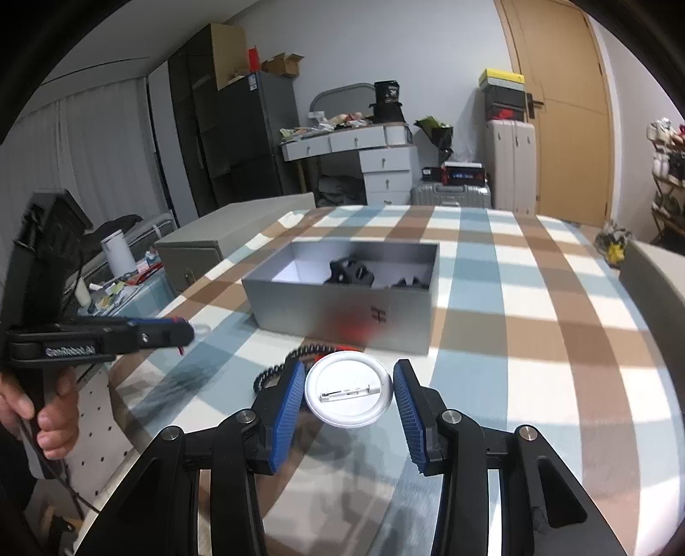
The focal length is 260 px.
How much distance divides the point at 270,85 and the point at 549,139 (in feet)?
7.316

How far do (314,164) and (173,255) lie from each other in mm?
1841

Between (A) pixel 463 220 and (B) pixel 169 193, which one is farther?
(B) pixel 169 193

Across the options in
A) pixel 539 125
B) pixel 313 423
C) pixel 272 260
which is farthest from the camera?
pixel 539 125

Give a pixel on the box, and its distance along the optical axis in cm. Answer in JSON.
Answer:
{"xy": [342, 308], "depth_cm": 21.8}

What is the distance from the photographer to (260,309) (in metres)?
0.260

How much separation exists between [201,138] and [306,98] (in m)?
1.095

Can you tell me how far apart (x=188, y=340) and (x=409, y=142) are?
1.850m

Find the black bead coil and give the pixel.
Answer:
(278, 367)

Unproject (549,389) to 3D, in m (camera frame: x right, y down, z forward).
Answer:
(0.158, 0.073, 0.155)

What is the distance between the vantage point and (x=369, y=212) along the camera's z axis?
2.019 feet

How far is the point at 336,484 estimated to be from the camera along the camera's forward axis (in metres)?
0.133

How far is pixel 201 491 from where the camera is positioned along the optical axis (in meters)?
0.125

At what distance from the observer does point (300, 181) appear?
2018 mm

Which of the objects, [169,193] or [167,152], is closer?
[167,152]

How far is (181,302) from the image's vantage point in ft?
1.207

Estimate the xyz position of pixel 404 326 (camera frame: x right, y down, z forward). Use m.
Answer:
(0.043, 0.023, 0.206)

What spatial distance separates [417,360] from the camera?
21.3 centimetres

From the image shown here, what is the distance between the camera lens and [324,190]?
77.19 inches
